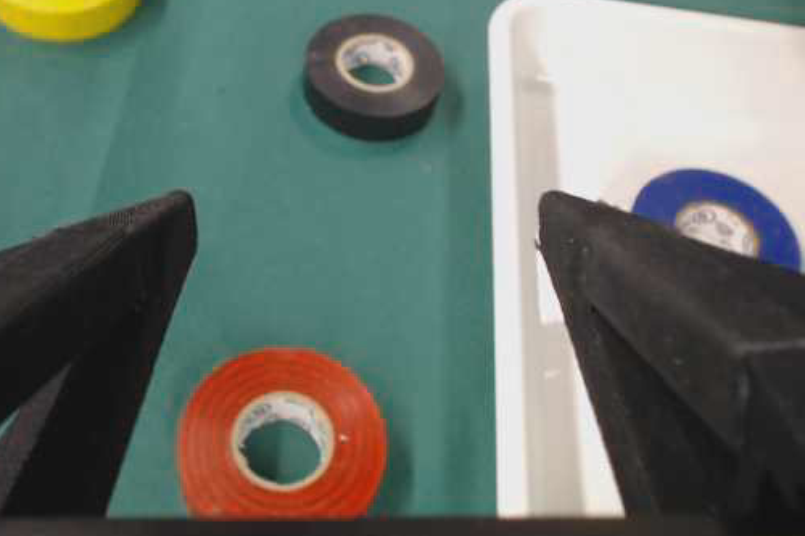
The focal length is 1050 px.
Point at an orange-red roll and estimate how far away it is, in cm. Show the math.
Pixel: (208, 435)
Edge pixels: (177, 433), (387, 433)
Span in pixels = 387 - 177 = 210 px
Actual span ≈ 7.2 cm
Depth = focal length × actual span / span in pixels = 1050 × 7.2 / 210 = 36.0 cm
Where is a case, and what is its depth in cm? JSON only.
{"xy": [522, 259], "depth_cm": 40.1}
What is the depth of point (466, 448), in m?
0.39
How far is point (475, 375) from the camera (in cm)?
40.6
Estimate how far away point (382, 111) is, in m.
0.46
